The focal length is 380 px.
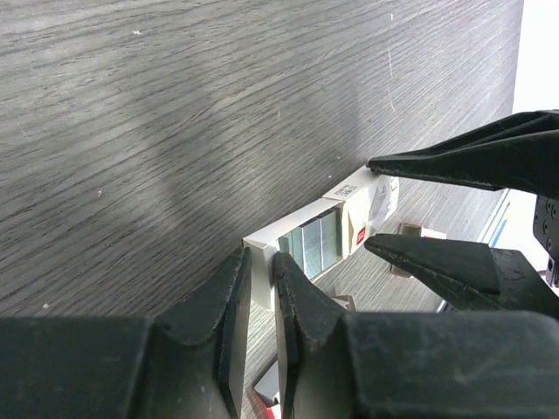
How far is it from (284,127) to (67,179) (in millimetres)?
90

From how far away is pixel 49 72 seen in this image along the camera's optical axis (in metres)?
0.09

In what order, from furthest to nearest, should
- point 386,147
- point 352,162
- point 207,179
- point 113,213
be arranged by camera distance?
1. point 386,147
2. point 352,162
3. point 207,179
4. point 113,213

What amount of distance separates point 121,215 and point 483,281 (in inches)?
5.58

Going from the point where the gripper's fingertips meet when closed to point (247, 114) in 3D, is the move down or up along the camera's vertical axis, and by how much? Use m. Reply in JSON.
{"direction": "up", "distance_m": 0.054}

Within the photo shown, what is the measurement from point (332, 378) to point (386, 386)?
1.3 centimetres

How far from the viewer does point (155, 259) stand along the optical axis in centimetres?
12.1

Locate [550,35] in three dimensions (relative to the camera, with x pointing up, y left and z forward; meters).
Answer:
(0.223, -0.346, 0.491)

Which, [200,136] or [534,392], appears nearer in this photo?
[534,392]

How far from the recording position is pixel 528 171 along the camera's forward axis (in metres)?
0.12

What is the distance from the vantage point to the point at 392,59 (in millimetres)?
226

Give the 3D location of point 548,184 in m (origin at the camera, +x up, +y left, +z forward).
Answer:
(0.008, -0.082, 0.117)

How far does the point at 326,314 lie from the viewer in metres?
0.08

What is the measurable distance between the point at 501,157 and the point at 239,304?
0.10 metres

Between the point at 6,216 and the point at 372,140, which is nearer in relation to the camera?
the point at 6,216

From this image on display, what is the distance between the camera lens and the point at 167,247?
0.405 feet

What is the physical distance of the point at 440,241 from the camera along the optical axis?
0.20 m

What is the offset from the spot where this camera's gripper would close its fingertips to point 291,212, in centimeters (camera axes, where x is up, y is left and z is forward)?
(1.7, -1.3, 2.4)

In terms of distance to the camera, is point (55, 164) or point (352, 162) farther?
point (352, 162)

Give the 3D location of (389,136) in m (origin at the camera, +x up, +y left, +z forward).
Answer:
(0.046, -0.069, 0.240)

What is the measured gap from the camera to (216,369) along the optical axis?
6.1 cm

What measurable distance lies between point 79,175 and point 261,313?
0.10 meters

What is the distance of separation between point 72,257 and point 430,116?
26.8cm

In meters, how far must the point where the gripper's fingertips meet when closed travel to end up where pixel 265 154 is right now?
0.04

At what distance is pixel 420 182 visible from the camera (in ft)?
0.97

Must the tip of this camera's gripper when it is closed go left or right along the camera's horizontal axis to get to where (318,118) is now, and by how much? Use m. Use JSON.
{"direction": "right", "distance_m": 0.026}

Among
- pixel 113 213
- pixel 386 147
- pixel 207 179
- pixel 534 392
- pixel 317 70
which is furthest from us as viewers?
pixel 386 147
